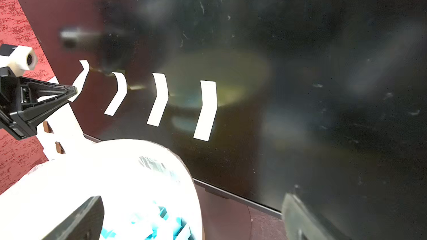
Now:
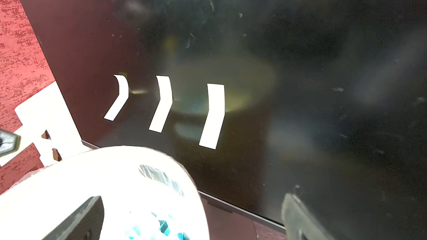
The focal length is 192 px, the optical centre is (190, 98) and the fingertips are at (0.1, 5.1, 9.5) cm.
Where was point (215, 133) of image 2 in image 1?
[208, 127]
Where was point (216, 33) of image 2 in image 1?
[207, 33]
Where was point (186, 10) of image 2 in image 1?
[178, 12]
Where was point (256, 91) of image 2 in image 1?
[248, 85]
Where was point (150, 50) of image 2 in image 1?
[146, 49]
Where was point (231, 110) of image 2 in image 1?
[223, 104]
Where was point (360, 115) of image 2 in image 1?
[350, 105]
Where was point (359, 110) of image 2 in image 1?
[349, 100]
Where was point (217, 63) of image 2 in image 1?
[210, 61]
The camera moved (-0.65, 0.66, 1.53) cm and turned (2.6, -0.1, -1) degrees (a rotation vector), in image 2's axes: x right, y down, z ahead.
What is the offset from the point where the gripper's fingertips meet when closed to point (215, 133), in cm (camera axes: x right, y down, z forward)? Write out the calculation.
In image 1: (208, 127)
Lens distortion: small
Corrected for the turn = (208, 127) rotated by (-2.6, 0.1, 1) degrees = (208, 136)
Disparity in x = 208 - 215 = -7 px, too small to triangulate
Estimated depth ≈ 22.2 cm
Right of the camera ≈ 2.9 cm
Down from the camera ≈ 3.8 cm
Offset = (right, down, depth) - fingertips = (2.9, 3.8, 22.2) - (0.1, 5.1, 9.5) = (2.8, -1.3, 12.7) cm
Between the fingers? no
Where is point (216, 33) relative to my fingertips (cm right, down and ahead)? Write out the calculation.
In image 1: (207, 33)
Lens distortion: small, but non-square pixels can throw off triangulation
Estimated depth ≈ 19.3 cm
Right of the camera ≈ 2.6 cm
Down from the camera ≈ -6.1 cm
Offset = (right, down, depth) - fingertips = (2.6, -6.1, 19.3) - (0.1, 5.1, 9.5) = (2.5, -11.2, 9.8) cm
Between the fingers? no
